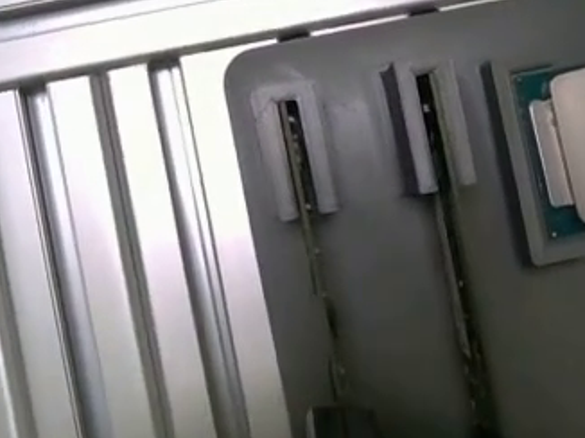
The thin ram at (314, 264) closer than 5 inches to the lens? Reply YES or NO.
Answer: NO.
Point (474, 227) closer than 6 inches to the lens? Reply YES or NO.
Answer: NO.
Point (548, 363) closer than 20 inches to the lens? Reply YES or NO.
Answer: YES.
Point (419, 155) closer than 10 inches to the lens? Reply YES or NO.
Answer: YES.
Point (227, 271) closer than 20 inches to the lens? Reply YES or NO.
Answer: YES.
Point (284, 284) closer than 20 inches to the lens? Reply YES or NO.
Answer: YES.
